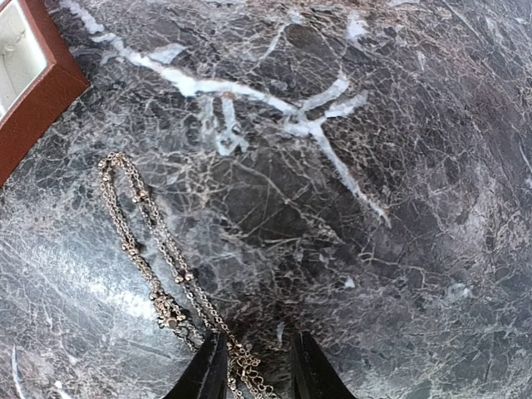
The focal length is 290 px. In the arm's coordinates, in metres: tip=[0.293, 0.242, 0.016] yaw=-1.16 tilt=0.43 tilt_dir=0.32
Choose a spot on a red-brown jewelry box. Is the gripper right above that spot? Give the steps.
Red-brown jewelry box: pixel (43, 79)
Spot straight below the gripper: (258, 338)
Error right in the picture ≈ -0.072 m
Error up in the picture ≈ 0.092 m
Picture right, in the arm's axes = (cos(yaw), sin(yaw)) = (cos(-1.16), sin(-1.16)) = (0.399, -0.917)
Picture up, in the arm's axes = (-sin(yaw), cos(yaw)) = (0.917, 0.399)
Move = error right · picture right + error up · picture up = -0.072 · (0.399, -0.917) + 0.092 · (0.917, 0.399) = (0.056, 0.103) m
Target = tip + move = (0.293, 0.242) + (0.056, 0.103) = (0.349, 0.345) m
Distance to move = √(0.056² + 0.103²) = 0.117 m
Lined up (within 0.02 m)? 0.117 ≥ 0.02, so no
